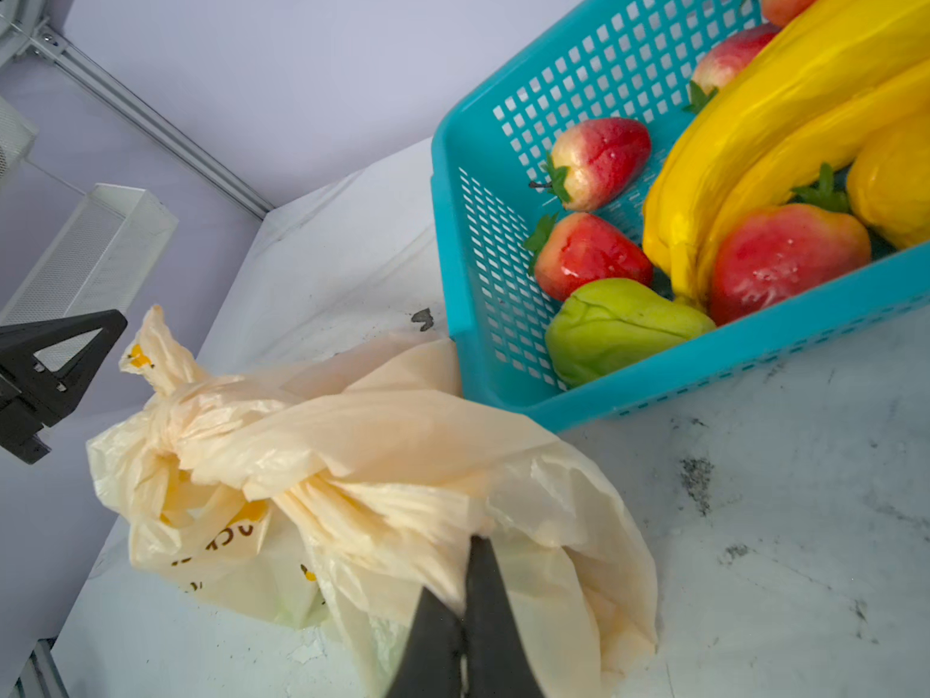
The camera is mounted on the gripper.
Question: To get to the pink fruit at 599,155, must the plastic bag at 300,486 move right or left in the picture?
Answer: right

Question: hey, in this photo is the teal basket at 611,63 on the left or right side of the plastic bag at 300,486?
Answer: right

Question: Assuming the plastic bag at 300,486 stays put, should the pink fruit at 599,155 be carried down or up in the picture to reach it?
Answer: down

Question: depth relative to the camera, the teal basket at 611,63 vs the plastic bag at 300,486: farther or closer?
Answer: farther

Question: Assuming the teal basket at 611,63 stays put, should the plastic bag at 300,486 be carried down or up in the picture to reach it?
Answer: up

Question: Thinking about the pink fruit at 599,155, would the plastic bag at 300,486 need to go farther away from the camera or closer to the camera to end up in the same spot?
Answer: farther

Question: is the pink fruit at 599,155 narrow enough for a gripper opening of 2.6cm? True or false?
Answer: false

